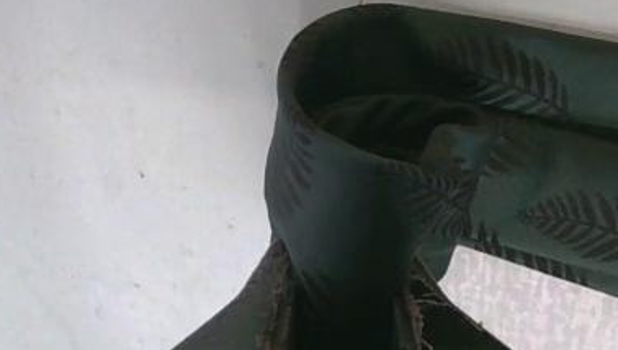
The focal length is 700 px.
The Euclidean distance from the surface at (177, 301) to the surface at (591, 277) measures 119 mm.
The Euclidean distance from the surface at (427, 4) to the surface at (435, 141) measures 35 mm.
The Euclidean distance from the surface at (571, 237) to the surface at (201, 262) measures 104 mm.
